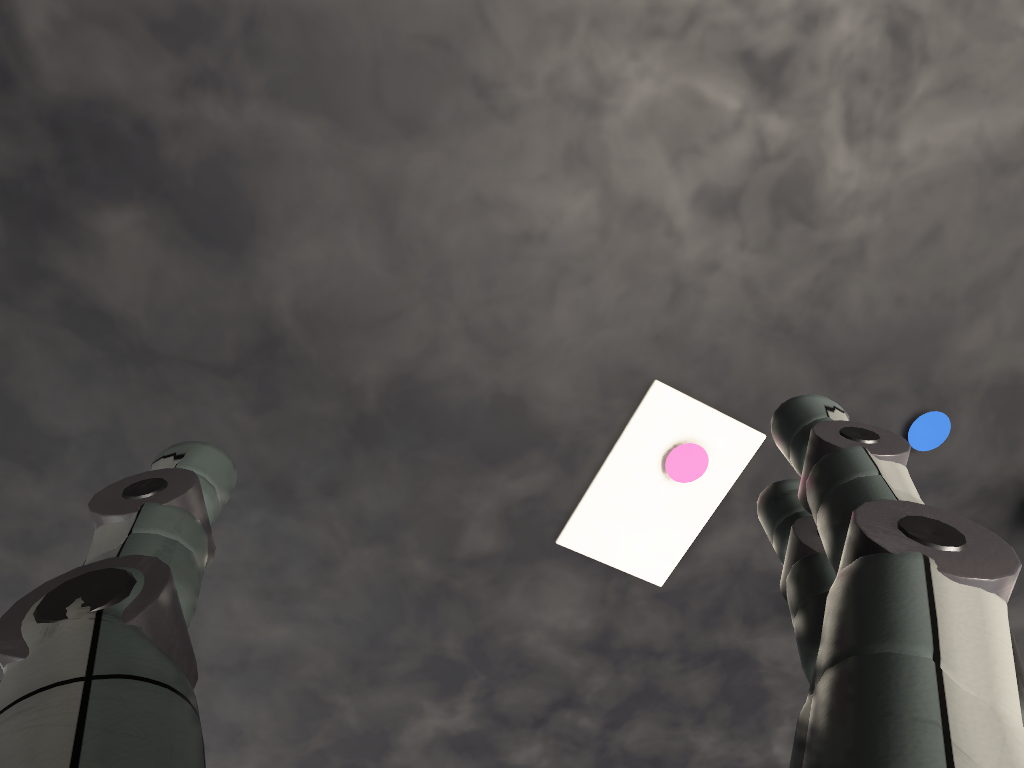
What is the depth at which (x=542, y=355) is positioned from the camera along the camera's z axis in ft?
0.923

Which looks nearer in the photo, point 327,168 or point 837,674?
point 837,674

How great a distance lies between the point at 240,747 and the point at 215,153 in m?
0.390

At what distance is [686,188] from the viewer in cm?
25.8

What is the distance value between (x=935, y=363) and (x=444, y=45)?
320 millimetres

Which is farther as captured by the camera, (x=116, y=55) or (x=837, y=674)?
(x=116, y=55)

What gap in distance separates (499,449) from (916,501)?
0.755 ft

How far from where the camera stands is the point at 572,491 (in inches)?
12.14

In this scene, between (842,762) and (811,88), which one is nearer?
(842,762)

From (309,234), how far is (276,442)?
119mm

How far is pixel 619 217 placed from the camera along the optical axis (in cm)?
26.1

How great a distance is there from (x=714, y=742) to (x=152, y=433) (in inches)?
17.33

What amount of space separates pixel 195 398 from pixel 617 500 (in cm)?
25.0

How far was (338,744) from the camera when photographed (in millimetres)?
361

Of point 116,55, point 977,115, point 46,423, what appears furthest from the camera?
point 46,423

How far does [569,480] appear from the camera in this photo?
30.6 centimetres

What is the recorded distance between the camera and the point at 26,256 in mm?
252

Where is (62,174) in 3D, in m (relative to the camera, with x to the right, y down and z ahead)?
(-0.216, -0.101, 0.242)

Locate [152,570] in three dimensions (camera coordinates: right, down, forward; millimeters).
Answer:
(-55, 28, 77)

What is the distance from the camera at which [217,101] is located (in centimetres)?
23.6

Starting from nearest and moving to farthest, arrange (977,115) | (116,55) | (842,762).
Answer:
1. (842,762)
2. (116,55)
3. (977,115)

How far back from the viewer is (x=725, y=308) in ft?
0.913

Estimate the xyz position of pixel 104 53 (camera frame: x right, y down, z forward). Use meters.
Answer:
(-0.184, -0.150, 0.228)
